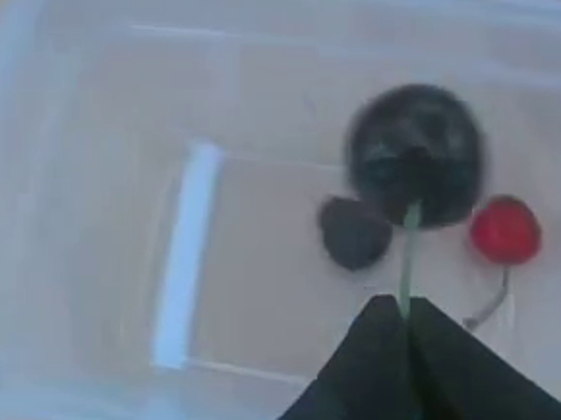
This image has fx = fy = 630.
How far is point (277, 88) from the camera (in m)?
0.216
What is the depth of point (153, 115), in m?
0.228
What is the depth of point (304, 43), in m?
0.178
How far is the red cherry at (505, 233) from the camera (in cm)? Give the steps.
True size ≈ 2.2 cm
Edges: (484, 255), (530, 209)
Apparent size = sqrt((530 - 484)^2 + (255 - 209)^2) = 65 px
Distance from the camera = focal length * true size / apparent size = 630 * 2.2 / 65 = 21.3 cm
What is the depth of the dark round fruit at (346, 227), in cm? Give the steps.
True size ≈ 2.7 cm
Edges: (323, 204), (379, 260)
Apparent size = sqrt((379 - 323)^2 + (260 - 204)^2) = 79 px
Distance from the camera = focal length * true size / apparent size = 630 * 2.7 / 79 = 21.5 cm
